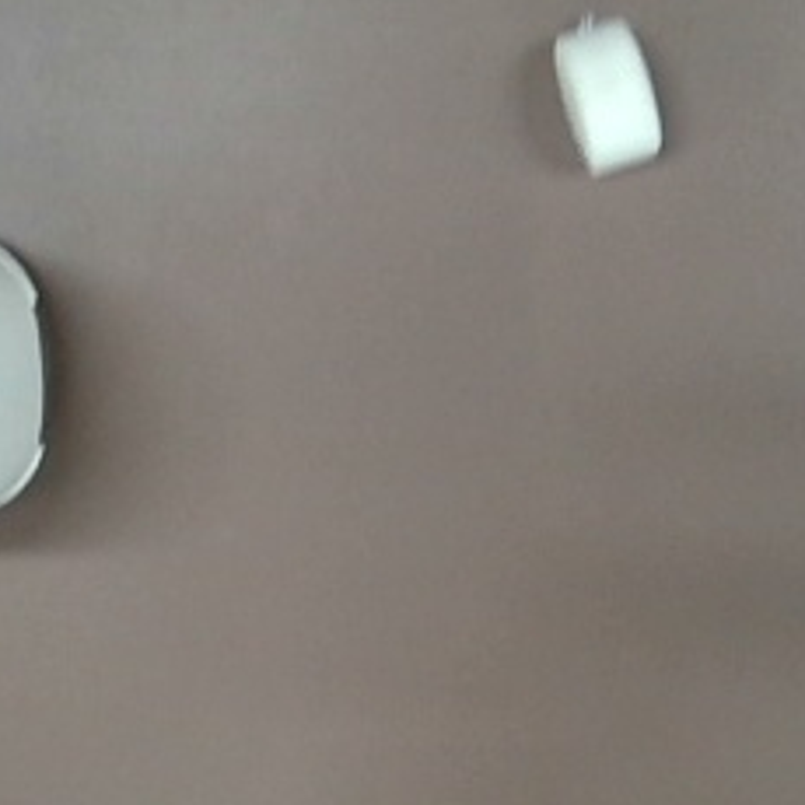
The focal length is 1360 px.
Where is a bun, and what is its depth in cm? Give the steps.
Location: (610, 96)
Endpoints: (588, 17), (627, 170)
Size in the image = sqrt((627 - 588)^2 + (170 - 17)^2) = 158 px
Actual size: about 6.9 cm
Depth = focal length * actual size / size in the image = 1360 * 6.9 / 158 = 59.4 cm
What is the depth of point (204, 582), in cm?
67.0
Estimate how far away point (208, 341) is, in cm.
65.0
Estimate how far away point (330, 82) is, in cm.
62.7
